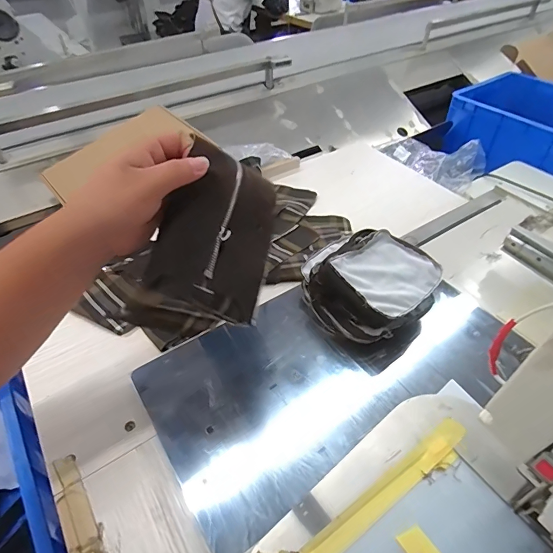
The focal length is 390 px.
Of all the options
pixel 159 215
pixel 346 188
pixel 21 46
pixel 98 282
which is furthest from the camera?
pixel 21 46

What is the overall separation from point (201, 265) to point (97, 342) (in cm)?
28.1

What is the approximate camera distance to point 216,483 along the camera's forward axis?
1.325 ft

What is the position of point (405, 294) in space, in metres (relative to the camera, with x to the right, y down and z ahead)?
(0.161, 0.023, 0.489)

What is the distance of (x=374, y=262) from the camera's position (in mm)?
526

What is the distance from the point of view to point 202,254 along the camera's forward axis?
0.352 m

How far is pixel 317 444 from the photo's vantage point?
0.422m

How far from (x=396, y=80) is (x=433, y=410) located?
1284 millimetres

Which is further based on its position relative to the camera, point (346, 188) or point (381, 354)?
point (346, 188)

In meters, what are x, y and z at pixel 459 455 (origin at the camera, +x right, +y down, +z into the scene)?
(0.193, 0.189, 0.411)

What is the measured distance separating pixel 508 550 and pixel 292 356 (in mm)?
283

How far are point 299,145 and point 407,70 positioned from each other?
59.4 cm

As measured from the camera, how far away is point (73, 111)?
957 millimetres

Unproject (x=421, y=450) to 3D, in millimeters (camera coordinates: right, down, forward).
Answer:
(154, 186, 416)

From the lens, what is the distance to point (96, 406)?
0.475m

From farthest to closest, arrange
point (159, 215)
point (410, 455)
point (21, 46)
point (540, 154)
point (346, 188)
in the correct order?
point (21, 46), point (540, 154), point (346, 188), point (410, 455), point (159, 215)

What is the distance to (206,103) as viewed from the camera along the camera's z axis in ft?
3.772

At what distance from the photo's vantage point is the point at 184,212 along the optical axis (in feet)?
1.161

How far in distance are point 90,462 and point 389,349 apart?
1.263ft

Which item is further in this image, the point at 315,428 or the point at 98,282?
the point at 98,282

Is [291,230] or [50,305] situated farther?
[291,230]

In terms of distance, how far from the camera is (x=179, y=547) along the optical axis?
0.373 metres

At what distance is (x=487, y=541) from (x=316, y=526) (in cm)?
15.8
